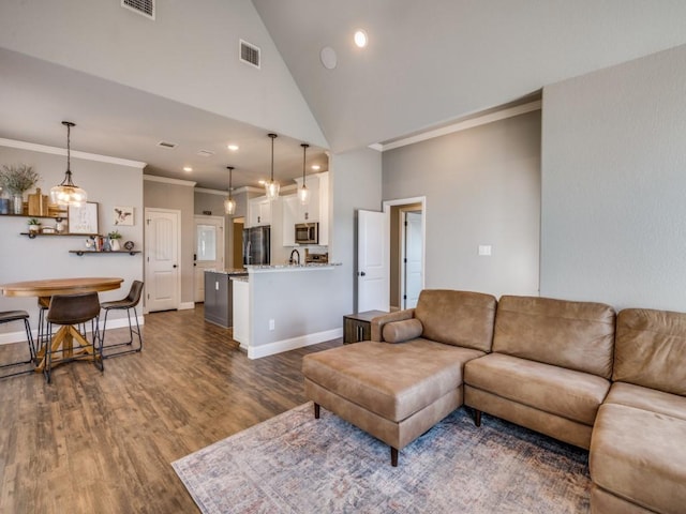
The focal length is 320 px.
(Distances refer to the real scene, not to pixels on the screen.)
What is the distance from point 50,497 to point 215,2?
4.22 meters

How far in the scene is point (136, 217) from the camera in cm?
560

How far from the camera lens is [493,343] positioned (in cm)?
273

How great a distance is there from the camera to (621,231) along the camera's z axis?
8.02 ft

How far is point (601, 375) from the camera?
2219 millimetres

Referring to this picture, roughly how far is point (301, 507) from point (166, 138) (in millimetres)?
4451

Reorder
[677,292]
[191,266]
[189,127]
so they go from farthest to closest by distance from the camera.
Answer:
[191,266] → [189,127] → [677,292]

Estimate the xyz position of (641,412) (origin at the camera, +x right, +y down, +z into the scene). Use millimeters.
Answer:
(1547, 808, 1682)

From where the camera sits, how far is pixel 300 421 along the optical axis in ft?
8.15

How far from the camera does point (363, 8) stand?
307 cm

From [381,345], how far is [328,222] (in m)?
2.64

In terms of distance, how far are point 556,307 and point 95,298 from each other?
4.42 meters

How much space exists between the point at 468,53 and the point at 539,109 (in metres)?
1.56

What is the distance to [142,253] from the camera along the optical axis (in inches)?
223

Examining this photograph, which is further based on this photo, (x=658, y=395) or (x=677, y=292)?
(x=677, y=292)

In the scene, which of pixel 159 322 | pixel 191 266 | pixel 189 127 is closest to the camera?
pixel 189 127

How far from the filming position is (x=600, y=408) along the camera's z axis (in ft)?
5.90

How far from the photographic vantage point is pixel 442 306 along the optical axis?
10.1 feet

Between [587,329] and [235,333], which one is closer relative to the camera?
[587,329]

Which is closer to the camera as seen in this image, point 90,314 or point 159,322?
point 90,314

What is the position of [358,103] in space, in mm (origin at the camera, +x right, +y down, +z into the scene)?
(188, -1859, 3922)

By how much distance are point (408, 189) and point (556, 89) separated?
2644 mm

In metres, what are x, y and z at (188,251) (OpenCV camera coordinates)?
(-3.42, -0.13, 7.16)
